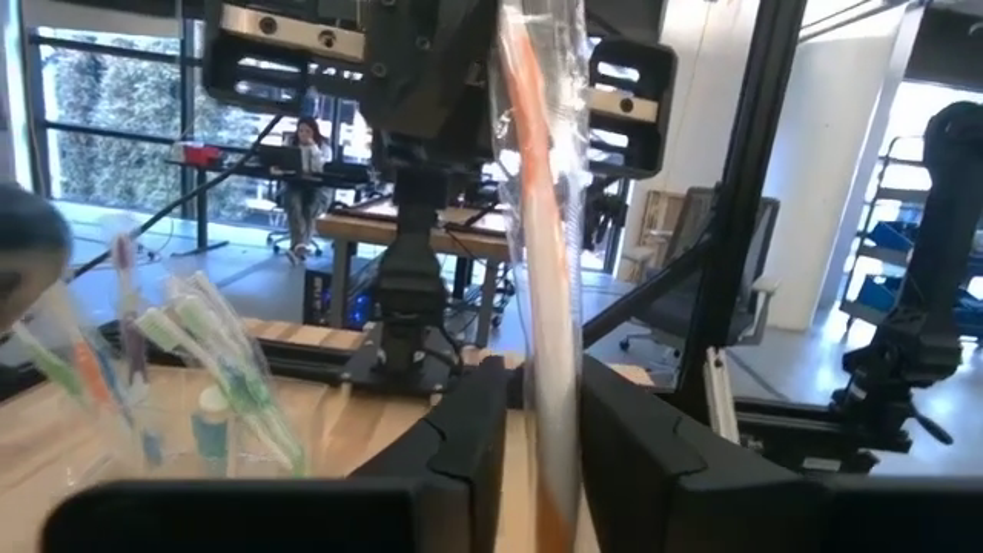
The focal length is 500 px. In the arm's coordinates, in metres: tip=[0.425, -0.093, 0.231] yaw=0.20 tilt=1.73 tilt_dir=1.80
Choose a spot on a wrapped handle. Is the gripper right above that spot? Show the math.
Wrapped handle: pixel (549, 306)
Spot straight below the gripper: (540, 368)
Gap right in the image ~ -0.002 m
Gap up in the image ~ -0.010 m (as if seen from straight overhead; perspective puts the point's pixel above the landing spot)
Image right, in the arm's axes = (cos(yaw), sin(yaw)) = (cos(0.20), sin(0.20)) = (0.980, 0.199)
Image up, in the arm's axes = (-sin(yaw), cos(yaw)) = (-0.199, 0.980)
Move = gap right * image right + gap up * image up = -0.002 * (0.980, 0.199) + (-0.010) * (-0.199, 0.980) = (0.000, -0.010) m
Goal = tip + move = (0.425, -0.093) + (0.000, -0.010) = (0.425, -0.103) m
Length of the move = sqrt(0.000**2 + (-0.010)**2) = 0.010 m
Lined up (within 0.02 m)? 0.010 < 0.02, so yes
